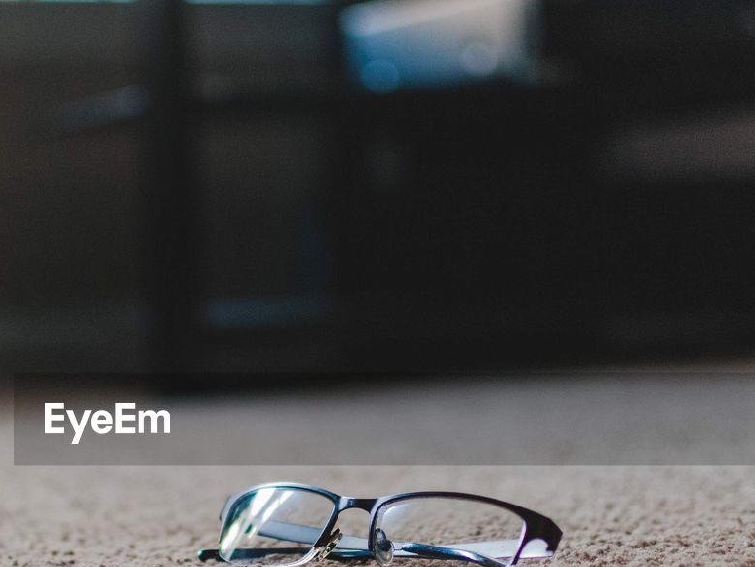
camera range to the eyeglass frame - 0.686 meters
